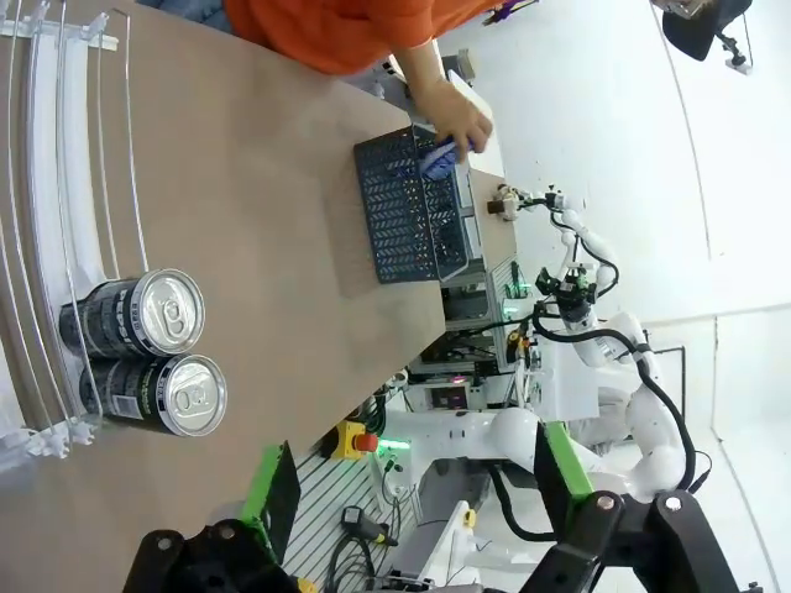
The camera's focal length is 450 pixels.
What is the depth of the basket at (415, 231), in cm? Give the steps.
True size ≈ 28.4 cm
Opposite edges: (398, 131), (426, 279)
Size in the image = √((426 - 398)² + (279 - 131)²) = 151 px
Depth = focal length × true size / size in the image = 450 × 28.4 / 151 = 84.6 cm
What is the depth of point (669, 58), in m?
3.104
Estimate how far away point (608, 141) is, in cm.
355.8
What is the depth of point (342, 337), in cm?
72.6
